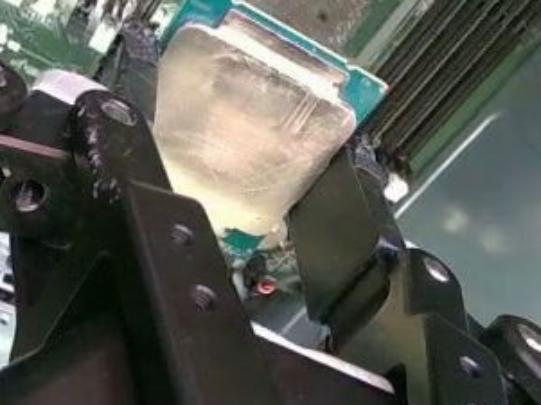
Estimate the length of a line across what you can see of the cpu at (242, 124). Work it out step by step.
True span ≈ 4.0 cm
Endpoints: (159, 74), (321, 171)
Apparent span = √((321 - 159)² + (171 - 74)²) = 189 px
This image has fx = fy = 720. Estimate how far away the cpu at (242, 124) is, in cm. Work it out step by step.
Distance = focal length × true span / apparent span = 720 × 4.0 / 189 = 15.2 cm
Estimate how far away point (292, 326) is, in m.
0.35
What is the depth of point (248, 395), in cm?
6.9
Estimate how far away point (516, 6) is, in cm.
26.2
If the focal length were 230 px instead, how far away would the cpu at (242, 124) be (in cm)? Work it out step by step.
Distance = focal length × true span / apparent span = 230 × 4.0 / 189 = 4.9 cm
